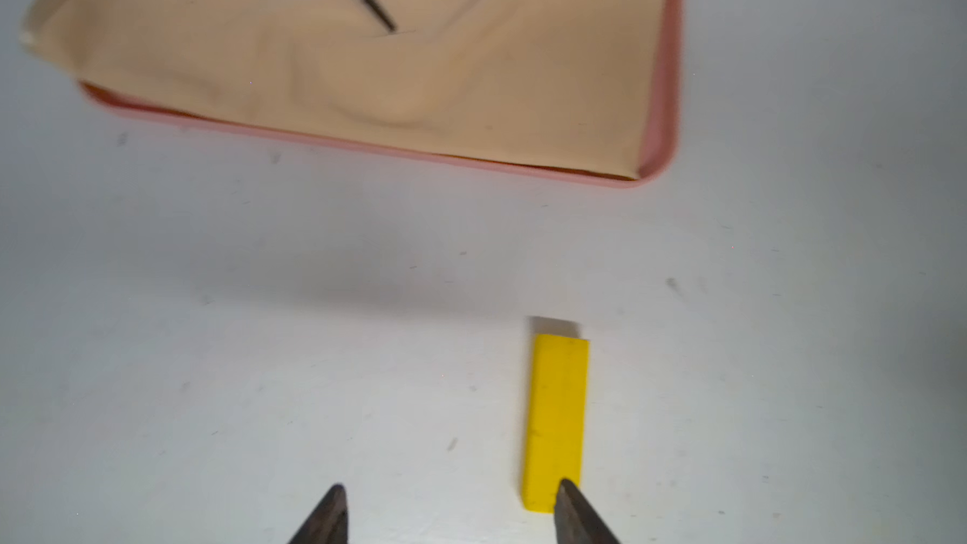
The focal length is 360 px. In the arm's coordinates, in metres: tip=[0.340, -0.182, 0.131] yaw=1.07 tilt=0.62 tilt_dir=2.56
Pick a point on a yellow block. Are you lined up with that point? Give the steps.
Yellow block: pixel (554, 409)
Spot straight below the gripper: (435, 415)
Gap right in the image ≈ 0.066 m
Gap up in the image ≈ 0.005 m
Image right, in the arm's axes = (cos(yaw), sin(yaw)) = (cos(1.07), sin(1.07)) = (0.480, 0.877)
Image up, in the arm's axes = (-sin(yaw), cos(yaw)) = (-0.877, 0.480)
Move = gap right × image right + gap up × image up = 0.066 × (0.480, 0.877) + 0.005 × (-0.877, 0.480) = (0.027, 0.060) m
New position = tip + move = (0.340, -0.182) + (0.027, 0.060) = (0.367, -0.122) m
Length of the move = √(0.027² + 0.060²) = 0.066 m
Lined up (within 0.02 m)? 0.066 ≥ 0.02, so no
